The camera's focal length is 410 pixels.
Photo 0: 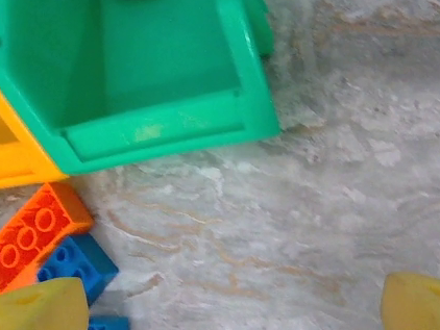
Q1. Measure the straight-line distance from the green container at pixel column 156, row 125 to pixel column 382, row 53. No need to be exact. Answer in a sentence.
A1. distance from the green container at pixel column 156, row 125 to pixel column 382, row 53 is roughly 12 centimetres

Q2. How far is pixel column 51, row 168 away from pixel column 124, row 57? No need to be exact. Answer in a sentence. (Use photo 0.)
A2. A straight line from pixel column 51, row 168 to pixel column 124, row 57 would be 8 centimetres long.

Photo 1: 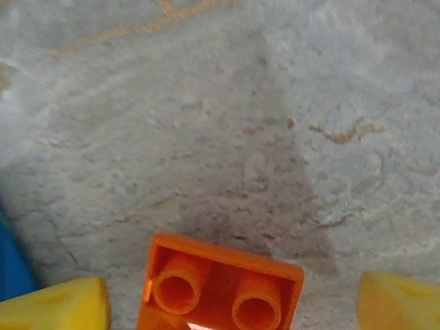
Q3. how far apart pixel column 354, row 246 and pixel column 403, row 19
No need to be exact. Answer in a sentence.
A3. The distance from pixel column 354, row 246 to pixel column 403, row 19 is 5 centimetres.

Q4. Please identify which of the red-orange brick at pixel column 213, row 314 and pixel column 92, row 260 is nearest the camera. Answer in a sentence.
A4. Between the red-orange brick at pixel column 213, row 314 and pixel column 92, row 260, the lens is nearest to the red-orange brick at pixel column 213, row 314.

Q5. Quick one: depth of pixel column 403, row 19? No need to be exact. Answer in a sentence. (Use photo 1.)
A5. The range from the camera to pixel column 403, row 19 is 8 centimetres.

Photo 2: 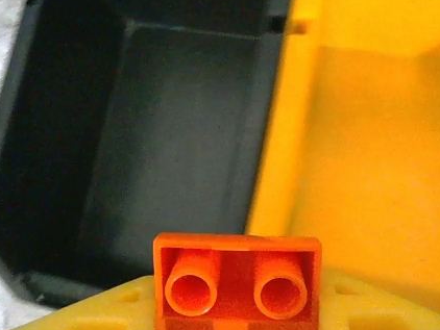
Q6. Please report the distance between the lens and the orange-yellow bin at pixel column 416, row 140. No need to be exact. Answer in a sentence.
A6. Along the camera's viewing axis, the orange-yellow bin at pixel column 416, row 140 is 21 centimetres out.

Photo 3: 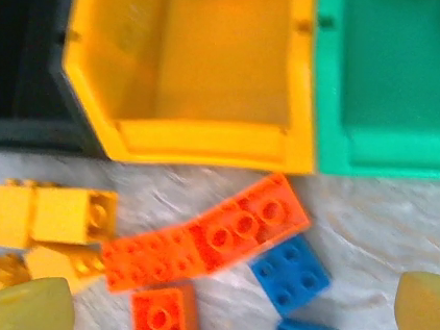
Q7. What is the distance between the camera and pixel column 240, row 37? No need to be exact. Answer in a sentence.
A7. Along the camera's viewing axis, pixel column 240, row 37 is 26 centimetres out.

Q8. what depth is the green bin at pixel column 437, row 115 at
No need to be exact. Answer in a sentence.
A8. From the viewpoint of this photo, the green bin at pixel column 437, row 115 is 21 centimetres away.

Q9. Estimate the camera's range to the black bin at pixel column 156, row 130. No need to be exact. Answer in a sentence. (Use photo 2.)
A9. The camera sees the black bin at pixel column 156, row 130 at a depth of 24 centimetres.

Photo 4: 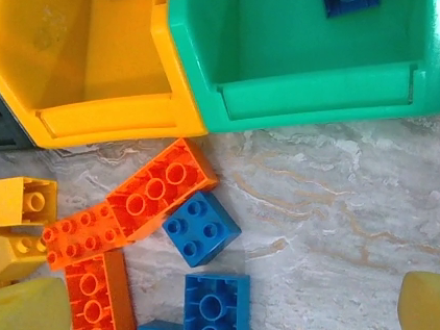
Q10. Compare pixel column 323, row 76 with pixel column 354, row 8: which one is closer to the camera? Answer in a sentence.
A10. Of the two, pixel column 323, row 76 and pixel column 354, row 8, the one nearest the camera is pixel column 323, row 76.

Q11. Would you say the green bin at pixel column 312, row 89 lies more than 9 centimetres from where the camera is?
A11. Yes

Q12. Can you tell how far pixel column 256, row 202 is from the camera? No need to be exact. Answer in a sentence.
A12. The distance from the camera to pixel column 256, row 202 is 24 centimetres.

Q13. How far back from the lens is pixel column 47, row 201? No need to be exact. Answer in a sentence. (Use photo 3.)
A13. Pixel column 47, row 201 sits 25 centimetres from the camera.

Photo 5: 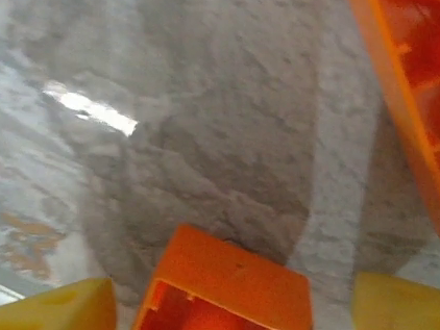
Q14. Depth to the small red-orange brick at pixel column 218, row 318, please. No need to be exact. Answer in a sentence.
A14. The camera sees the small red-orange brick at pixel column 218, row 318 at a depth of 8 centimetres.

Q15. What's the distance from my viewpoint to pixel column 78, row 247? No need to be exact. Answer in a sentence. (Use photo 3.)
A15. The distance from the camera to pixel column 78, row 247 is 27 centimetres.

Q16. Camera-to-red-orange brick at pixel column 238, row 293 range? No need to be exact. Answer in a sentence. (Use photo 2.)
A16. The red-orange brick at pixel column 238, row 293 lies at roughly 8 centimetres from the camera.

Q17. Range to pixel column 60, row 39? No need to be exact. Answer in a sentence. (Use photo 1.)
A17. The picture puts pixel column 60, row 39 at a depth of 10 centimetres.

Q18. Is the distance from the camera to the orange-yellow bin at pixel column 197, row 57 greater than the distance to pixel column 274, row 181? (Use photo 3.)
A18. Yes

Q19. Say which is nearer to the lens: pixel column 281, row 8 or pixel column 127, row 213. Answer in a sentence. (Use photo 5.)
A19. Of pixel column 281, row 8 and pixel column 127, row 213, nearest the camera position is pixel column 281, row 8.

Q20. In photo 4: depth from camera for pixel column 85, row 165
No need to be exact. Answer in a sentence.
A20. The picture puts pixel column 85, row 165 at a depth of 29 centimetres.

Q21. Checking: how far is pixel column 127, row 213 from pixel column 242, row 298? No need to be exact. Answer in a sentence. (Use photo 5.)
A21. The real-world distance between pixel column 127, row 213 and pixel column 242, row 298 is approximately 3 centimetres.

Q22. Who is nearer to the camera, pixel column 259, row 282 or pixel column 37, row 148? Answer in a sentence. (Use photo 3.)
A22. Of pixel column 259, row 282 and pixel column 37, row 148, the camera is closer to pixel column 259, row 282.

